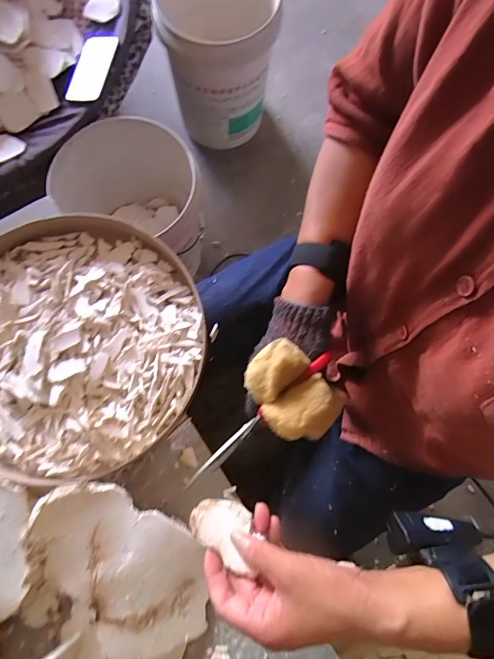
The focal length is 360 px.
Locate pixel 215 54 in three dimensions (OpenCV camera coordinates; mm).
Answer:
(-67, -564, 749)

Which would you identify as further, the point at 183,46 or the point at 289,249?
the point at 183,46

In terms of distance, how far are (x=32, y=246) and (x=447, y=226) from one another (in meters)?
0.445

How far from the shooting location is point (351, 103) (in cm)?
31.9

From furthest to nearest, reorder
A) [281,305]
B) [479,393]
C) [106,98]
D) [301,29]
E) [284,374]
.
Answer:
[301,29]
[106,98]
[281,305]
[284,374]
[479,393]

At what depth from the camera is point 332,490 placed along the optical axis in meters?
0.480

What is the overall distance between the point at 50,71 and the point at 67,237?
1.553ft

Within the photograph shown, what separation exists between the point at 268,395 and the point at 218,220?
80.5 centimetres

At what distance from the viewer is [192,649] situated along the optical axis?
365mm

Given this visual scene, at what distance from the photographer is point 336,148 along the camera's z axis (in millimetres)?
338

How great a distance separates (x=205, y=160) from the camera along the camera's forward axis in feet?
3.424

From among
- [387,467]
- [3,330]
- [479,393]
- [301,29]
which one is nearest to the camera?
[479,393]

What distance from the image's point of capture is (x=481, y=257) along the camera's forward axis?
223 mm

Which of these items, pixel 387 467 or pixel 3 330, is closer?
pixel 3 330

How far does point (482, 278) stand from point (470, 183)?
5.6 centimetres

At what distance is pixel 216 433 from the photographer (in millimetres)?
857

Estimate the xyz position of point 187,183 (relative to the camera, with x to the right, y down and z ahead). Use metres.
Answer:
(-0.145, -0.347, 0.865)

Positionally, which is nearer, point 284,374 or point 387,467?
point 284,374

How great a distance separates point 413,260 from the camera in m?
0.261

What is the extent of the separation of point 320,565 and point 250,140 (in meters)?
1.073

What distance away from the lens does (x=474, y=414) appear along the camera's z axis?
9.74 inches

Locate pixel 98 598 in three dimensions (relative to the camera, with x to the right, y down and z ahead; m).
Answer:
(-0.143, 0.259, 0.342)

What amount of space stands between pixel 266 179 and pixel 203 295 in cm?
69.7
